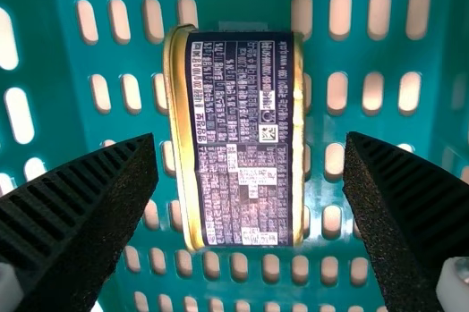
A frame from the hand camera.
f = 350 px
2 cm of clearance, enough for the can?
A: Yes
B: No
B: No
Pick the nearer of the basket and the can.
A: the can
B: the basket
A: the can
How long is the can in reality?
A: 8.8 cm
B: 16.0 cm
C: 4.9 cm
A: 8.8 cm
